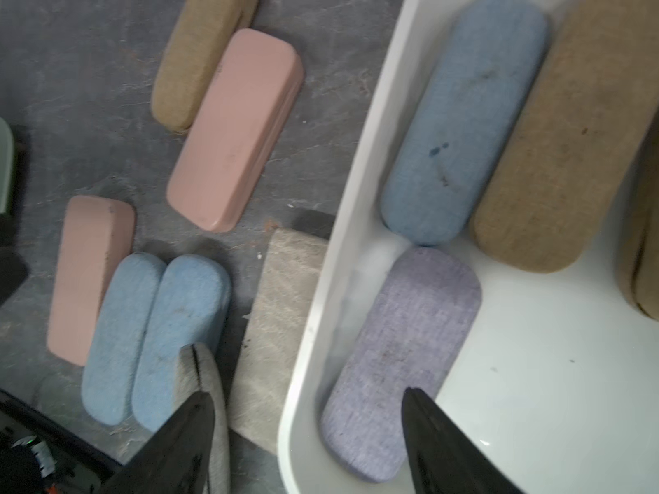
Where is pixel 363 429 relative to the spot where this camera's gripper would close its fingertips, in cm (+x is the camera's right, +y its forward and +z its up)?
(2.9, 9.5, -6.5)

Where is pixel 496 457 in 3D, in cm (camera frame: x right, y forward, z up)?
(11.8, 20.7, -13.9)

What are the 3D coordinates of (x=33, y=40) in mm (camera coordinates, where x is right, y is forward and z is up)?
(-394, 335, 256)

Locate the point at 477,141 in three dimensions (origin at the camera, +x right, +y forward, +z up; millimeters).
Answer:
(94, 186, 63)

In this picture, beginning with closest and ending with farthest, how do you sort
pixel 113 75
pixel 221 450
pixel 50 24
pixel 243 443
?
pixel 221 450 < pixel 243 443 < pixel 113 75 < pixel 50 24

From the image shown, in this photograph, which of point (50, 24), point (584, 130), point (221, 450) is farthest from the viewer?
point (50, 24)

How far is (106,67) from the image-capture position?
30.4cm

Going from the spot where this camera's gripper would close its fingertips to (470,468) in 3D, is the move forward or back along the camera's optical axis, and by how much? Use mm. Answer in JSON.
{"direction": "back", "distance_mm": 31}

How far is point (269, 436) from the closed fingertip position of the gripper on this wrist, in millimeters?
150

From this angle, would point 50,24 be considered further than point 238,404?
Yes

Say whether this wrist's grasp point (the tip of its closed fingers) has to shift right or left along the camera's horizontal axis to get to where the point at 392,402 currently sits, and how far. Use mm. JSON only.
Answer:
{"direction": "right", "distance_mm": 47}

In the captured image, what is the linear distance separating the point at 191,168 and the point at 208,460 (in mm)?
216

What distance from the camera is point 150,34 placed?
0.29 meters

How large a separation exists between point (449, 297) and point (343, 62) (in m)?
0.20

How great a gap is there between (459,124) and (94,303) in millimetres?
353

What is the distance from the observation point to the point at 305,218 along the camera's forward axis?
0.808 feet

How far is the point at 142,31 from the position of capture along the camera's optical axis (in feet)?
0.96

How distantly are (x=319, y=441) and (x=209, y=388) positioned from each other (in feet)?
0.28

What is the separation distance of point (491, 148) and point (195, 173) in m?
0.23

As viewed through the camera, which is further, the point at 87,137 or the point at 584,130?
the point at 87,137

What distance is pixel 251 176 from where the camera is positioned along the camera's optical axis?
242mm

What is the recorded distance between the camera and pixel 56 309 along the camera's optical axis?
272mm

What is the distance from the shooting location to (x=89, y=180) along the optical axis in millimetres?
305

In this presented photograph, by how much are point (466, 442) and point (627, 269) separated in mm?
192

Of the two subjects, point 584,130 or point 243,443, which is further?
point 243,443

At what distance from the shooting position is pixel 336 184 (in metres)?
0.24

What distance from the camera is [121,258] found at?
275 mm
